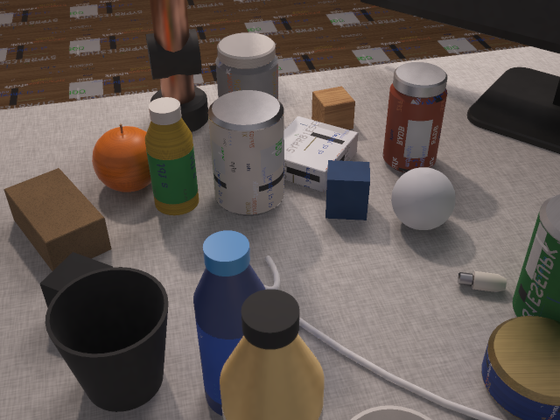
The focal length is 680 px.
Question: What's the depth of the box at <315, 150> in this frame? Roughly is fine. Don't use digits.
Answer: Seven hundred forty-one millimetres

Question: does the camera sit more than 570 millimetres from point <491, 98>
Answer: Yep

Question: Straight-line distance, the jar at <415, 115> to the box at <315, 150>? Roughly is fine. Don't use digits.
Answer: One hundred fourteen millimetres

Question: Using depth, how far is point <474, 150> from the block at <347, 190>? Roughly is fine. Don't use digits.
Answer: Two hundred seven millimetres

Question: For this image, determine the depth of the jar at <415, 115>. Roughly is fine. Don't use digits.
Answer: Seven hundred two millimetres

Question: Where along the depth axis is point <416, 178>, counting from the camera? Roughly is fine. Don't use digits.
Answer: Six hundred forty-seven millimetres

